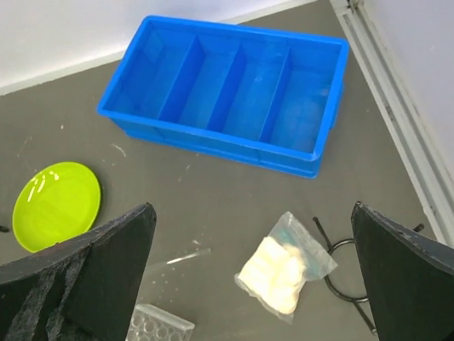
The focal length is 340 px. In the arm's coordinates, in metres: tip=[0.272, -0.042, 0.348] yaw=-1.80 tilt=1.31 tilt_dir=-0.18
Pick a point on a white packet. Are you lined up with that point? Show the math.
White packet: at (289, 259)
Where the gripper would land if it went straight down: (293, 280)
Offset right in the image ≈ -0.005 m
Offset up in the image ≈ 0.026 m
Image right, in the arm's axes = (cos(yaw), sin(yaw)) = (cos(-1.80), sin(-1.80)) = (-0.227, -0.974)
Image up, in the arm's axes = (-sin(yaw), cos(yaw)) = (0.974, -0.227)
Move = offset right · image right + offset up · image up = -0.005 · (-0.227, -0.974) + 0.026 · (0.974, -0.227) = (0.026, -0.001) m
Goal = tip + move = (0.272, -0.042) + (0.026, -0.001) = (0.298, -0.043) m
Distance to move = √(0.026² + (-0.001)²) = 0.026 m
Lined up (within 0.02 m)? 0.026 ≥ 0.02, so no
